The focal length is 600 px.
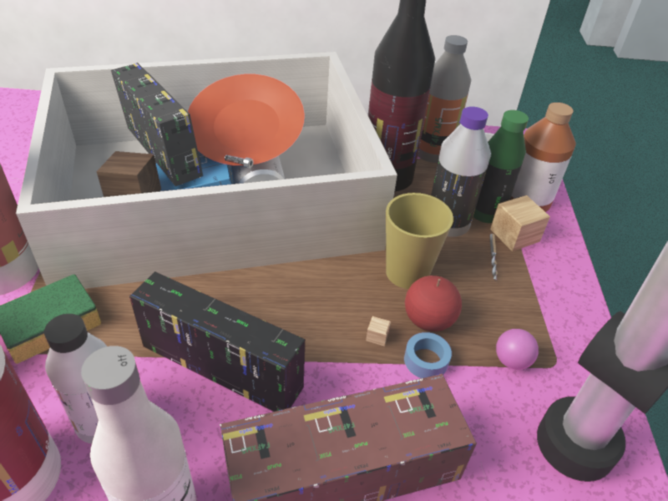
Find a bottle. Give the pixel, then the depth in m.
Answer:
(445, 98), 0.830 m

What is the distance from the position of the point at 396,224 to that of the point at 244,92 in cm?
28.5

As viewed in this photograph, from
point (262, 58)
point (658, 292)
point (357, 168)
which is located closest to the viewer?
point (658, 292)

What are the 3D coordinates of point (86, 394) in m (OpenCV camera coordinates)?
(-0.208, 0.121, 0.504)

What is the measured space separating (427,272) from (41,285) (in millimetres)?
446

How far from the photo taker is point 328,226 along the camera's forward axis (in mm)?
713

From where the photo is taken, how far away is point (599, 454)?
21.29 inches

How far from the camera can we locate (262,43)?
1137 millimetres

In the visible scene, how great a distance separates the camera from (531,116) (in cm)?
243.8

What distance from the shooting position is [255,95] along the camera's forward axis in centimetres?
81.0

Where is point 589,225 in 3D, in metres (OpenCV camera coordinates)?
(0.840, -0.084, 1.972)

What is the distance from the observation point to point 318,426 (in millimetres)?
508

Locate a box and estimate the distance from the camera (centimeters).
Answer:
(158, 123), 66.3 centimeters

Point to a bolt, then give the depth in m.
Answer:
(240, 160), 0.733 m

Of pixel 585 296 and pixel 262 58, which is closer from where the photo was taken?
pixel 585 296

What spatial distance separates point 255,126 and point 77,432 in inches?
16.81

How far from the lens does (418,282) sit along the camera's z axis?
0.658 m

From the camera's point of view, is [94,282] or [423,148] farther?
[423,148]

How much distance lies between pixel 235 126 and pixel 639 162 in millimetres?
1940

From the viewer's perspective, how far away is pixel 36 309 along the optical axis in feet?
2.057
